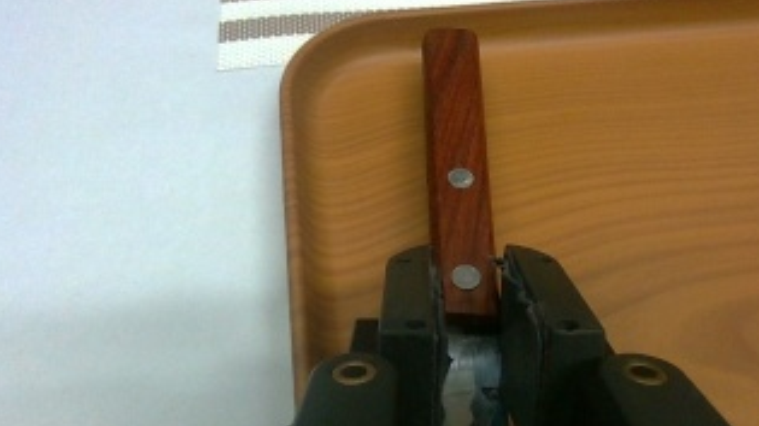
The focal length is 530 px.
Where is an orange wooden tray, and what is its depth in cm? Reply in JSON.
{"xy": [707, 116], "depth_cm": 16.0}
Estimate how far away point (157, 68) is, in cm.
17.1
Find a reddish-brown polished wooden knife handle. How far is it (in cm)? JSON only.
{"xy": [456, 135], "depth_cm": 11.9}
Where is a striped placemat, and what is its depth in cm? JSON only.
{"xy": [271, 15], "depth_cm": 18.6}
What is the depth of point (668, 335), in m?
0.12
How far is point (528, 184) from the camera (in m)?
0.14
